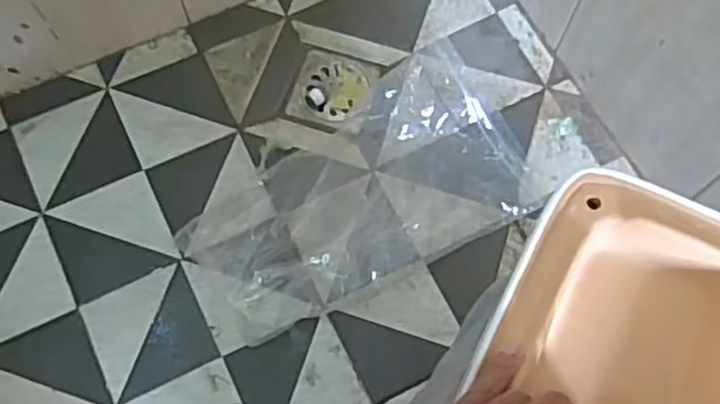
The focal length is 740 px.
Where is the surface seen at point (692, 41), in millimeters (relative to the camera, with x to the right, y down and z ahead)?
(317, -154, 708)

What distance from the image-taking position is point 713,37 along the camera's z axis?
2.231 ft

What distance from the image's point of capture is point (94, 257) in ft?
2.834

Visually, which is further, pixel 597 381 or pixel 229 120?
pixel 229 120

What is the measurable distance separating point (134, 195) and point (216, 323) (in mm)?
192

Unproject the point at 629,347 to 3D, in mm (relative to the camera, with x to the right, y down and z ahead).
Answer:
(185, 100, 510)

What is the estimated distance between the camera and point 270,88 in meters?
0.959

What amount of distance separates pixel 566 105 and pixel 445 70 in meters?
0.163

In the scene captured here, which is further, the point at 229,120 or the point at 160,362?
the point at 229,120

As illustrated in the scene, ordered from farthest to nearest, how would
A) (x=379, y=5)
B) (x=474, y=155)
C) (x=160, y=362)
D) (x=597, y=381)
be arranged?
(x=379, y=5) > (x=474, y=155) > (x=160, y=362) > (x=597, y=381)

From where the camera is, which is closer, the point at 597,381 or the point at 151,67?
the point at 597,381

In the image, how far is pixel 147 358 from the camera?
2.720 ft

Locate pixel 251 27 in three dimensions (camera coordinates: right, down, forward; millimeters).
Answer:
(-145, -233, 990)

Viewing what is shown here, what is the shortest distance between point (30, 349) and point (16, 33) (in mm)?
361

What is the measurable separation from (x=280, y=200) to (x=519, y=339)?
0.452 m

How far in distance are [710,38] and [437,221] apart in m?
0.347

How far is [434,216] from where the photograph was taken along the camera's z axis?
88.0 cm

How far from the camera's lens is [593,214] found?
509 millimetres

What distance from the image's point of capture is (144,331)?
2.754 ft

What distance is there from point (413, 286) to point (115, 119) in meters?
0.428

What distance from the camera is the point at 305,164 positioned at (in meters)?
0.879

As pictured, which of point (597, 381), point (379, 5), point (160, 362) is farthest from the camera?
point (379, 5)

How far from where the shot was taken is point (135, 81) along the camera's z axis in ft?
3.127
